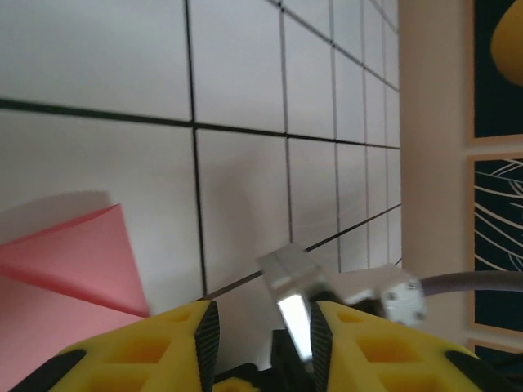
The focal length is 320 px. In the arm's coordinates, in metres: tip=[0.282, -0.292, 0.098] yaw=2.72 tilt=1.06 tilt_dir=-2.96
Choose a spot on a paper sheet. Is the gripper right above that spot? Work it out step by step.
Paper sheet: pixel (73, 262)
Where the gripper would land: (108, 282)
Offset right in the image ≈ -0.016 m
Offset up in the image ≈ 0.011 m
Image right, in the arm's axes = (cos(yaw), sin(yaw)) = (cos(2.72), sin(2.72)) = (-0.912, 0.409)
Image up, in the arm's axes = (-sin(yaw), cos(yaw)) = (-0.409, -0.912)
Move = offset right × image right + offset up × image up = -0.016 × (-0.912, 0.409) + 0.011 × (-0.409, -0.912) = (0.010, -0.017) m
New position = tip + move = (0.282, -0.292) + (0.010, -0.017) = (0.292, -0.309) m
Length of the move = √(0.010² + (-0.017)²) = 0.01972 m
Lined up (within 0.02 m)? 0.01972 < 0.02, so yes
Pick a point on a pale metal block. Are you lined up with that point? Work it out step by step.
Pale metal block: pixel (288, 273)
Where the gripper would land: (108, 282)
Offset right in the image ≈ 0.042 m
Offset up in the image ≈ 0.005 m
Image right, in the arm's axes = (cos(yaw), sin(yaw)) = (cos(2.72), sin(2.72)) = (-0.912, 0.409)
Image up, in the arm's axes = (-sin(yaw), cos(yaw)) = (-0.409, -0.912)
Move = offset right × image right + offset up × image up = 0.042 × (-0.912, 0.409) + 0.005 × (-0.409, -0.912) = (-0.040, 0.013) m
New position = tip + move = (0.282, -0.292) + (-0.040, 0.013) = (0.242, -0.279) m
Length of the move = √((-0.040)² + 0.013²) = 0.042 m
Lined up (within 0.02 m)? 0.042 ≥ 0.02, so no
